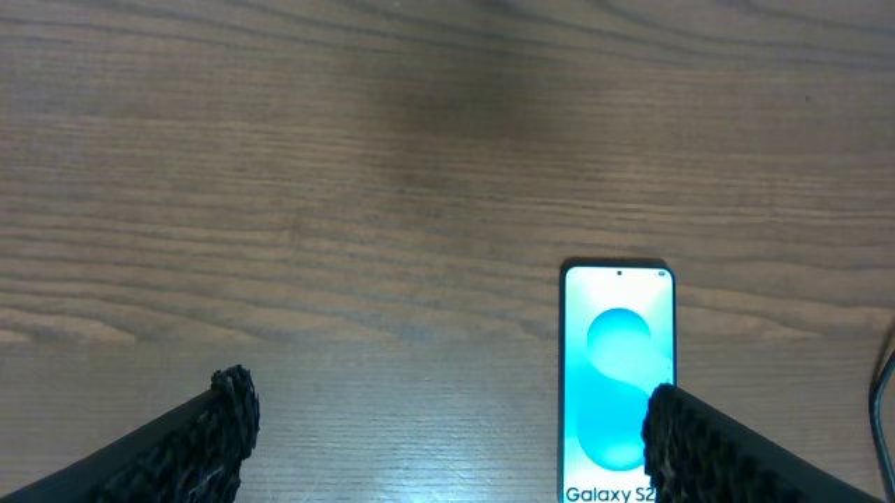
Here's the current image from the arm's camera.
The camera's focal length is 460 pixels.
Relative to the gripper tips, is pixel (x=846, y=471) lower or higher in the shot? lower
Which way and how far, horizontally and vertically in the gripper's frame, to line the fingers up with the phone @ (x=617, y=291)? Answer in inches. 4.2 right, 3.1 down
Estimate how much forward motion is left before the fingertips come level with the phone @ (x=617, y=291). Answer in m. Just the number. 0.180
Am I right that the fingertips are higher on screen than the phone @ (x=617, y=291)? no
